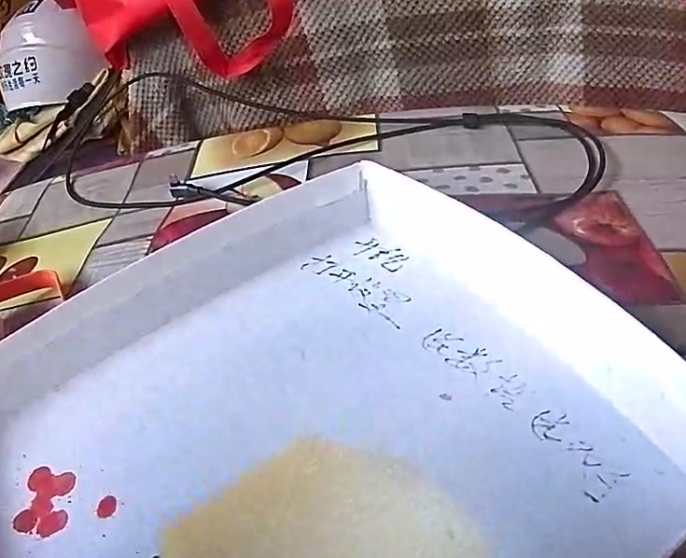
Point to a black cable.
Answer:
[470, 119]

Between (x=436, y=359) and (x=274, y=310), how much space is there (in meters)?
0.09

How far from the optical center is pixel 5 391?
261 mm

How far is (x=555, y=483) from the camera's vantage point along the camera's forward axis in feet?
0.64

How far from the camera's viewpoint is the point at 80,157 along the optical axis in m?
0.67

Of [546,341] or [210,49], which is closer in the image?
[546,341]

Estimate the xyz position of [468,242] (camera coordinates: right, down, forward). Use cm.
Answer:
(6.0, -1.9, 27.5)

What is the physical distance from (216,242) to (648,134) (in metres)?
0.35

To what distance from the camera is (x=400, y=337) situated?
0.27m

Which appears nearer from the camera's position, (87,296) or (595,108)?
(87,296)

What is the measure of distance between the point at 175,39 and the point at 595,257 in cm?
49.6

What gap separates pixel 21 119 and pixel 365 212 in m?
0.62

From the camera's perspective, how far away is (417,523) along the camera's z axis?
0.10 m

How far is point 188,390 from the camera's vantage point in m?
0.26

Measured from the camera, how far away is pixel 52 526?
20.9cm

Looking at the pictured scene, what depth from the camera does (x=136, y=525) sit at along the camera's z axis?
20.5 cm

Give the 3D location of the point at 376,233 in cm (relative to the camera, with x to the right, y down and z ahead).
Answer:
(1.9, -2.7, 33.6)

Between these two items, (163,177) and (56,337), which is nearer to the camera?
(56,337)
